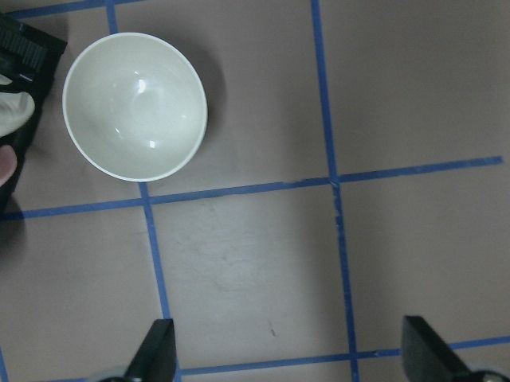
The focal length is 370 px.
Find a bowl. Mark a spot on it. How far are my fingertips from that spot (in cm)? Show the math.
Where the fingertips would meet: pixel (285, 324), depth ≈ 16.0 cm
Bowl: pixel (135, 107), depth ≈ 45.1 cm
Forward = object depth - fingertip depth = 45.1 - 16.0 = 29.1 cm
Right of the fingertips ≈ -16.0 cm
Down from the fingertips ≈ -16.2 cm
Straight-line distance = √(forward² + right² + down²) = √(29.1² + (-16.0)² + (-16.2)²) = 36.9 cm
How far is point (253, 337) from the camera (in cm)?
49.4
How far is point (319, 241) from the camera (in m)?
0.47
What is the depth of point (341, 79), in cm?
43.9
